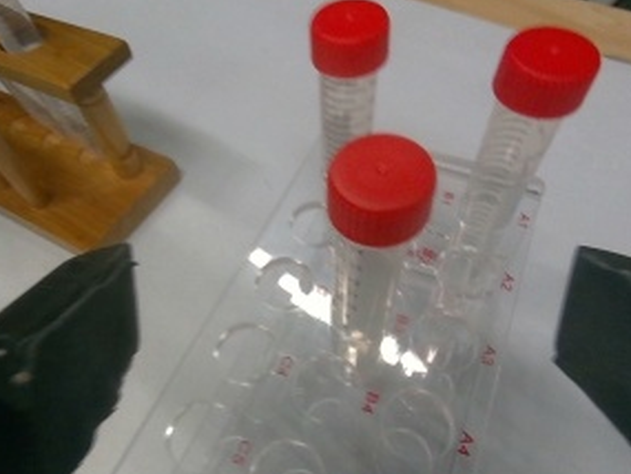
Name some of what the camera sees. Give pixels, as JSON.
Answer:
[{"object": "clear plastic rack", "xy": [273, 441]}]

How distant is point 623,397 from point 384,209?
4.8 centimetres

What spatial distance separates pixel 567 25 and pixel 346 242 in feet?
1.18

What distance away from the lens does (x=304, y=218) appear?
160 mm

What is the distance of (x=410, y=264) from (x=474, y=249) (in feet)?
0.07

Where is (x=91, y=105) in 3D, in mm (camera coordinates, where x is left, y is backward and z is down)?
(100, -210, -59)

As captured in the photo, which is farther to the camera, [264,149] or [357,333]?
[264,149]

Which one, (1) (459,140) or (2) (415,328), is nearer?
(2) (415,328)

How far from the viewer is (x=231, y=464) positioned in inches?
4.57

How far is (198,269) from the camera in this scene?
23.3 centimetres

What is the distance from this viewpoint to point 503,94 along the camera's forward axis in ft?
0.38

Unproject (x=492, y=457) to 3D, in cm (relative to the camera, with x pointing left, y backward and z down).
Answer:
(-6.5, -17.8, 8.1)

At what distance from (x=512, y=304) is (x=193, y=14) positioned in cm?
33.7

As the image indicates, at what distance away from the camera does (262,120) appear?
29.3 cm

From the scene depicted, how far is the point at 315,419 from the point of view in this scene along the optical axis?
0.12 meters

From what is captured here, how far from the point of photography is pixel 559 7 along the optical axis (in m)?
0.38

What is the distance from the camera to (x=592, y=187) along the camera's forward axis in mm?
249

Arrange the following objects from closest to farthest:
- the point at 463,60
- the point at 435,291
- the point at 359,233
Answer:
the point at 359,233 < the point at 435,291 < the point at 463,60
